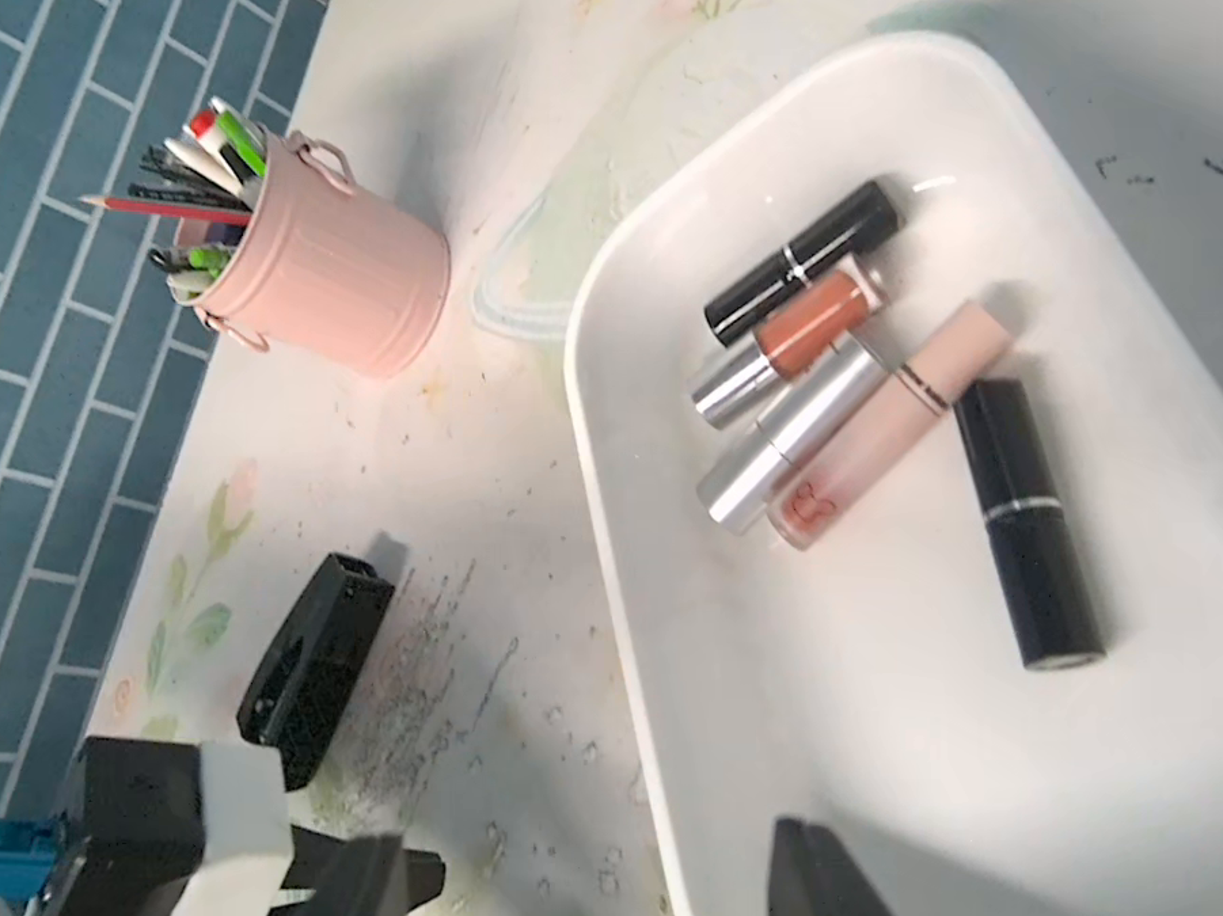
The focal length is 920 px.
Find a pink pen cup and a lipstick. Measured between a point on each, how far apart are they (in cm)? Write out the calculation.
Pink pen cup: at (337, 277), depth ≈ 47.3 cm
Lipstick: at (771, 357), depth ≈ 32.6 cm
Offset in the image plane ≈ 19.4 cm
Depth offset = 47.3 - 32.6 = 14.7 cm
Straight-line distance = √(offset in the image plane² + depth offset²) = √(19.4² + 14.7²) = 24.3 cm
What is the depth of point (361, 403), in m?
0.537
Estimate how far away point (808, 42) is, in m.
0.392
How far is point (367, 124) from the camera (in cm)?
64.1
